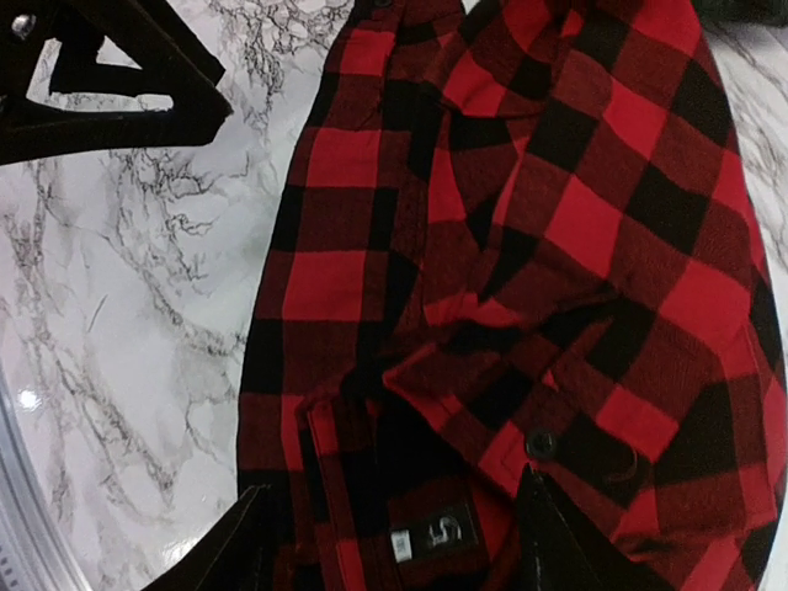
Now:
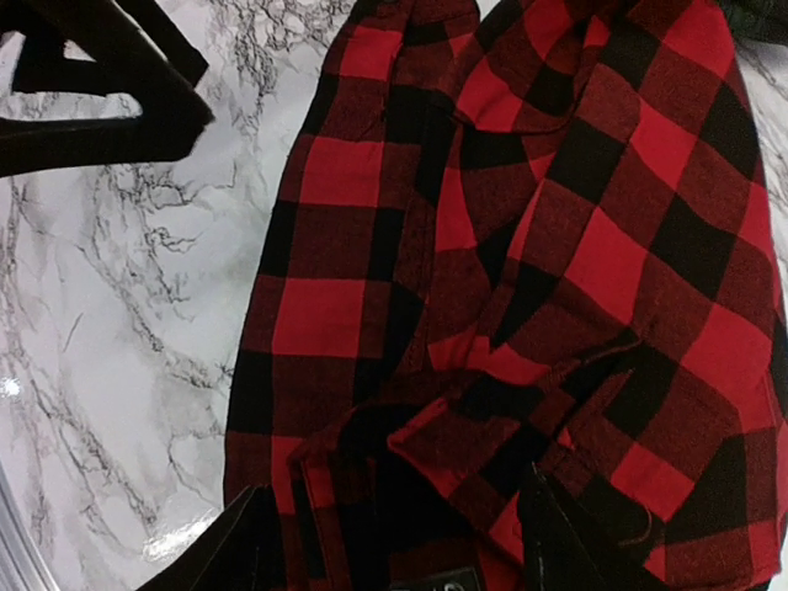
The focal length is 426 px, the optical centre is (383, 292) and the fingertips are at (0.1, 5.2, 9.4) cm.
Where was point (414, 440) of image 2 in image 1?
[406, 373]
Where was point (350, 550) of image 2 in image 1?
[352, 495]
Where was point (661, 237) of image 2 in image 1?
[636, 200]
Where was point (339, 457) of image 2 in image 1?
[343, 407]
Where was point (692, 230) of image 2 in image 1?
[666, 194]
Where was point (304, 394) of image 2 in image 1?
[312, 356]
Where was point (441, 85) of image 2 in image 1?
[428, 76]
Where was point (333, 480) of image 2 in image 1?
[336, 428]
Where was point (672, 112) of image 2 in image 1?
[644, 89]
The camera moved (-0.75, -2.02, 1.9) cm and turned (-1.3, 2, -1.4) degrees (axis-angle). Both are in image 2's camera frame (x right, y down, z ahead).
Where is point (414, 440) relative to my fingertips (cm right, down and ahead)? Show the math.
Same point in image 1: (406, 373)
Lens distortion: small
With the camera's turn undone = (406, 373) rotated by (1.3, -2, 1.4) degrees = (389, 363)
Shift in y = 363 - 440 = -77 px
Pixels from centre = 363 - 292 = 71 px
Depth = (focal length * move down - pixels from centre * move ahead) / shift = (426 * (-2.02) - 71 * 1.9) / (-77) = (-860.52 - 134.9) / (-77) = -995.42 / (-77) = 12.9 cm
Right of the camera ~ 1.0 cm
Down from the camera ~ 4.7 cm
Offset = (right, down, depth) - fingertips = (1.0, 4.7, 12.9) - (0.1, 5.2, 9.4) = (0.9, -0.5, 3.5) cm
Between the fingers? no
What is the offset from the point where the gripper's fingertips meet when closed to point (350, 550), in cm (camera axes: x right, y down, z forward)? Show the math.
Same point in image 1: (352, 495)
Lens distortion: too large to triangulate
Estimated depth ~ 14.1 cm
Right of the camera ~ -1.3 cm
Down from the camera ~ 9.8 cm
Offset = (right, down, depth) - fingertips = (-1.3, 9.8, 14.1) - (0.1, 5.2, 9.4) = (-1.4, 4.6, 4.7) cm
Between the fingers? no
